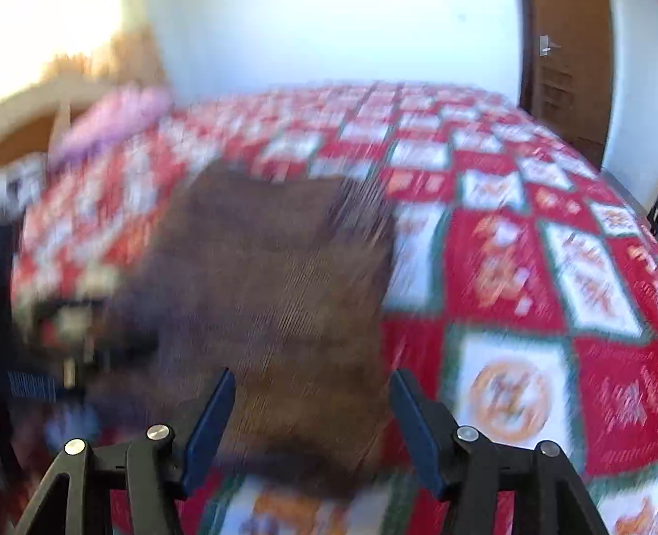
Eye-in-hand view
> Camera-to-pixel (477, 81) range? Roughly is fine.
165 cm
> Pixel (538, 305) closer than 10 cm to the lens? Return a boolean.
false
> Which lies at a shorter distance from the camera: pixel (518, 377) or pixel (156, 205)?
pixel (518, 377)
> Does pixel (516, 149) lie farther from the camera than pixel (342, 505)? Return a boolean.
true
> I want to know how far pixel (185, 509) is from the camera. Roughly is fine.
11 cm
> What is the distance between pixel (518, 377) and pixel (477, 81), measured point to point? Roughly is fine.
224 cm
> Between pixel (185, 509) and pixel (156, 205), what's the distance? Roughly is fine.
39 cm
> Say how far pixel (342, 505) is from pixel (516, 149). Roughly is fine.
54 cm
